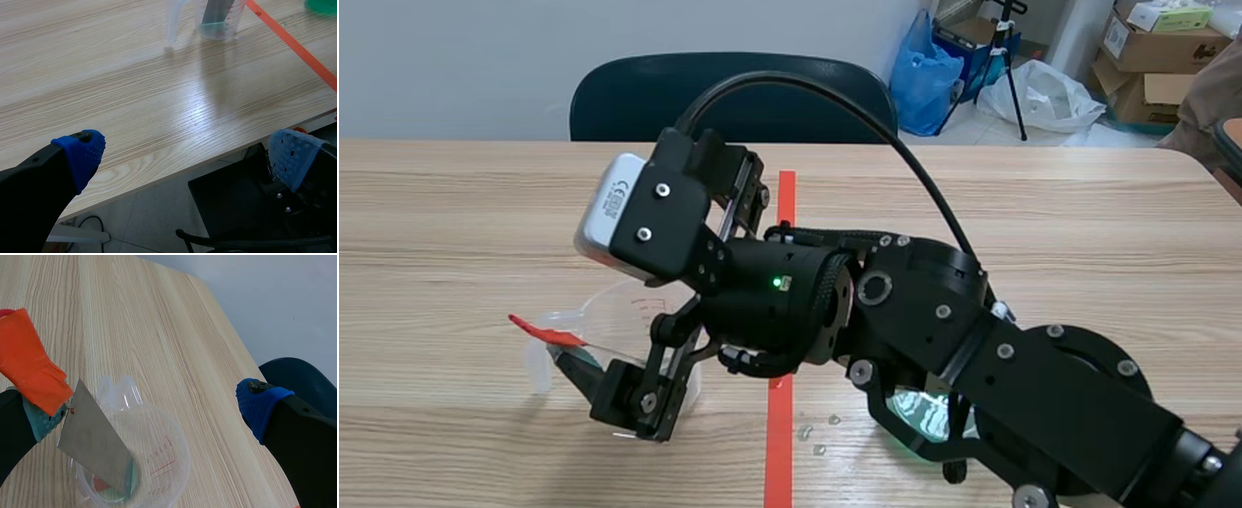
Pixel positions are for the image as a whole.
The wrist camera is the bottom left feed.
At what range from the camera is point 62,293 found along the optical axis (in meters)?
0.362

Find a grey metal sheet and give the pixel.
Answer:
(97, 442)

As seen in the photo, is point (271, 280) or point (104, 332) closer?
point (104, 332)

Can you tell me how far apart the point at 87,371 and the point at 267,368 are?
40.9 centimetres

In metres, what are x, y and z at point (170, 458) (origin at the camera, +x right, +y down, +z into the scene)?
(-0.002, 0.100, 0.265)

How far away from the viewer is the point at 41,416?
0.297 feet

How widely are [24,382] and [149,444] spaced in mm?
207

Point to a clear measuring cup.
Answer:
[160,466]

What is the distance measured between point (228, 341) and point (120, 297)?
0.896 ft

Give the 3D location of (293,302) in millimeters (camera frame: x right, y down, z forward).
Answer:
(384, -244, 642)

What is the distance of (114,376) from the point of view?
0.304m

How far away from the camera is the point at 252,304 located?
68.4 cm

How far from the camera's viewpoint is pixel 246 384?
10.3 centimetres

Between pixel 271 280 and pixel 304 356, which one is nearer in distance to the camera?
pixel 271 280

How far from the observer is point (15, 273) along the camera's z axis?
0.343 meters

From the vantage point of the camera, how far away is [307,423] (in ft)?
0.227

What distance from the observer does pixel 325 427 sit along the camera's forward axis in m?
0.063

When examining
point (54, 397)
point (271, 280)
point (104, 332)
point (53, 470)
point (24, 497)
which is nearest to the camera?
point (54, 397)

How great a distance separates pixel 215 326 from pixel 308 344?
0.406 m
